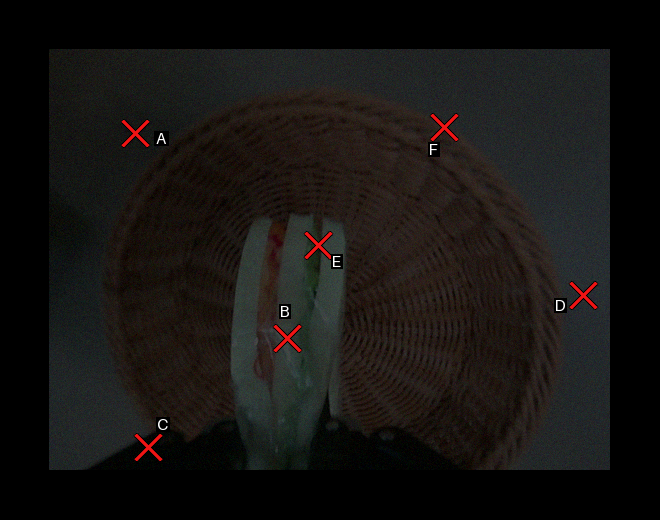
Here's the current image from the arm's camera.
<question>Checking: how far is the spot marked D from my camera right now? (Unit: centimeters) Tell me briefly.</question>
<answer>I'd estimate 22.9 cm.</answer>
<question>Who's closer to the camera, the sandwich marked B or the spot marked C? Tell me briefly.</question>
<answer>The spot marked C, I think.</answer>
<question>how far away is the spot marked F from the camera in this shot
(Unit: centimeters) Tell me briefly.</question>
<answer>Estimated at 17.4 cm.</answer>
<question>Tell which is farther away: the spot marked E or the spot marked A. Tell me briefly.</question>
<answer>The spot marked A is more distant.</answer>
